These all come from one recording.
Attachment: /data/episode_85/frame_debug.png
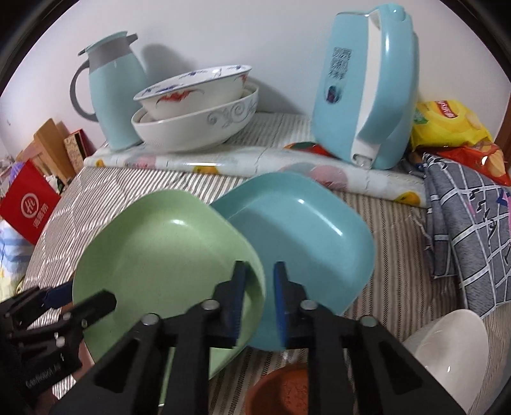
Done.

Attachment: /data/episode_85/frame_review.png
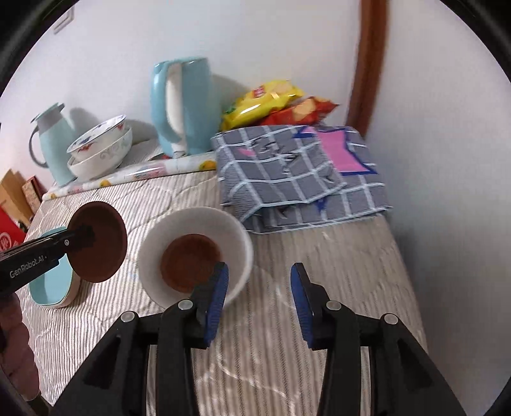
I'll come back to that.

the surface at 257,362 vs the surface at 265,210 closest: the surface at 257,362
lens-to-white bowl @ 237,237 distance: 8.2 inches
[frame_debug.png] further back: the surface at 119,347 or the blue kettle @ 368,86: the blue kettle @ 368,86
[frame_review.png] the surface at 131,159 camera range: 15.6 inches
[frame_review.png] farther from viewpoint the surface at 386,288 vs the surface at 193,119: the surface at 193,119
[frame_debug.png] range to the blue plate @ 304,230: 7.1 inches
